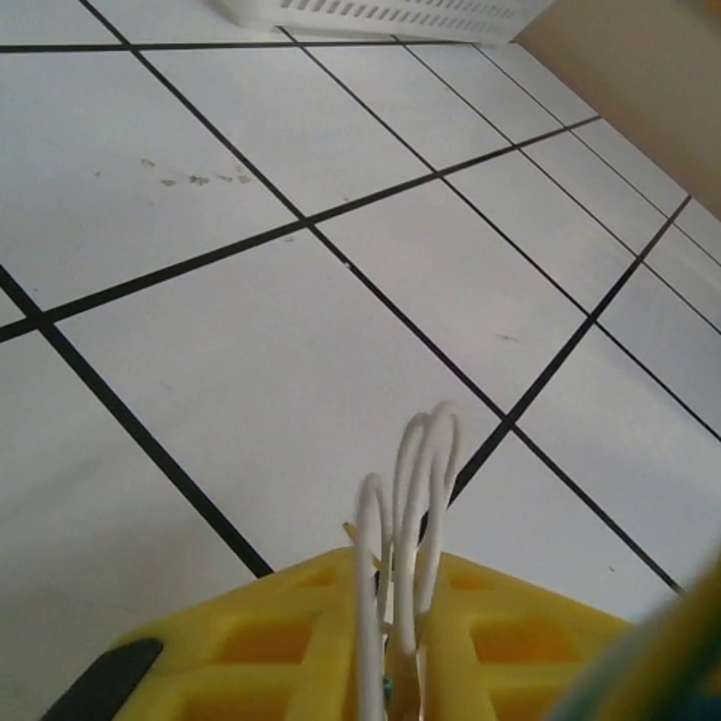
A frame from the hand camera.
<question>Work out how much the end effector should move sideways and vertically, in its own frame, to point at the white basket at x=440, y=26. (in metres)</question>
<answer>It's 0.035 m to the right and 0.098 m up.</answer>
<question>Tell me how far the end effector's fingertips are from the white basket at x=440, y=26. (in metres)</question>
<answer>Distance from the fingertips to the white basket at x=440, y=26: 0.378 m.</answer>
